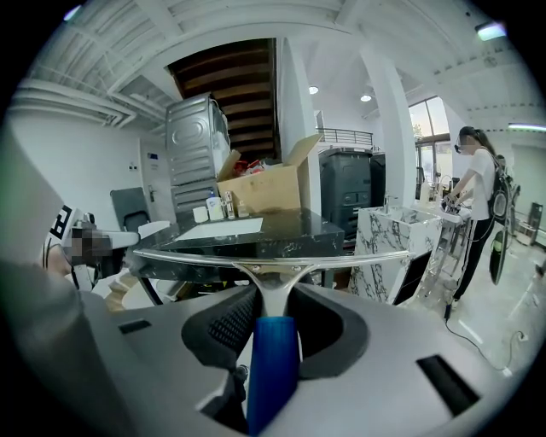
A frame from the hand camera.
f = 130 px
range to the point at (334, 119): 4.0 m
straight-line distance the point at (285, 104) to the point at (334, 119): 4.0 m
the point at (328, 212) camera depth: 1.3 m
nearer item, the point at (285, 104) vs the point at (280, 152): the point at (285, 104)
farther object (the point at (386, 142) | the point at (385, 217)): the point at (386, 142)
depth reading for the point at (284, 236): 0.4 m
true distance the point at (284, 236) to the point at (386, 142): 1.5 m
